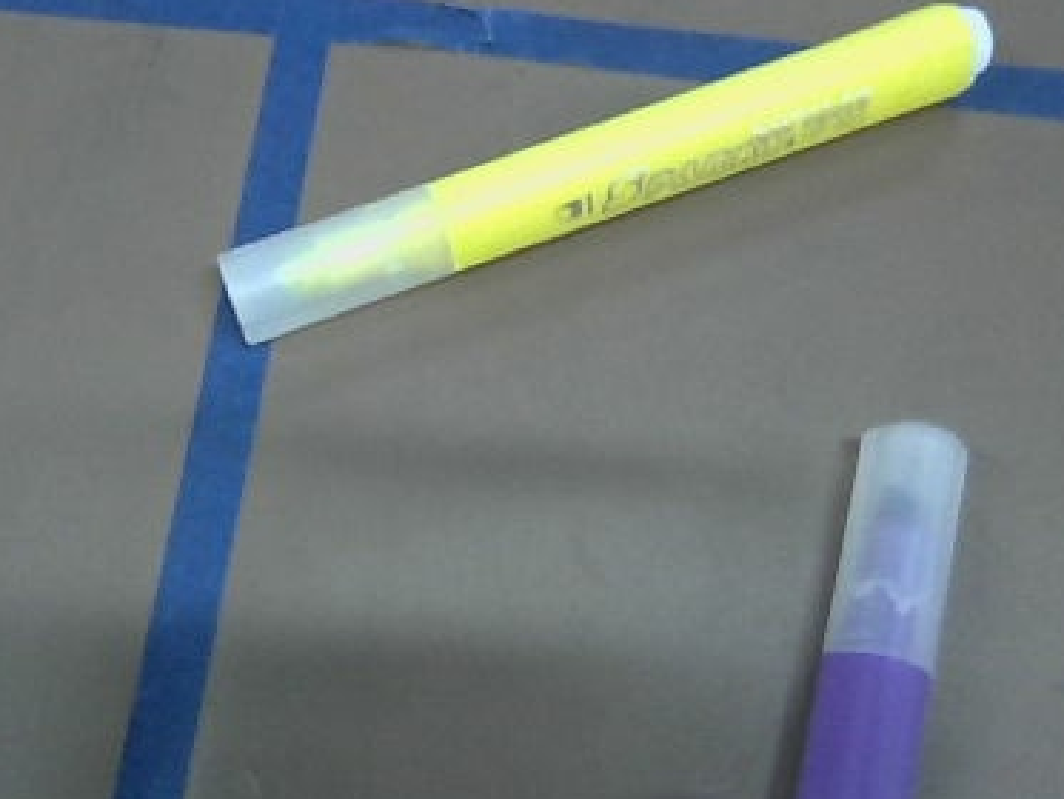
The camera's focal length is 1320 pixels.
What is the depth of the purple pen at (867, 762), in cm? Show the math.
True size: about 1.5 cm
Opposite edges: (805, 751), (917, 772)
Size in the image = sqrt((917 - 805)^2 + (772 - 751)^2) = 114 px
Distance = focal length * true size / size in the image = 1320 * 1.5 / 114 = 17.4 cm
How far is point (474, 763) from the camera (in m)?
0.19
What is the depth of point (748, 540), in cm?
20.2
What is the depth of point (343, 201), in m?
0.22
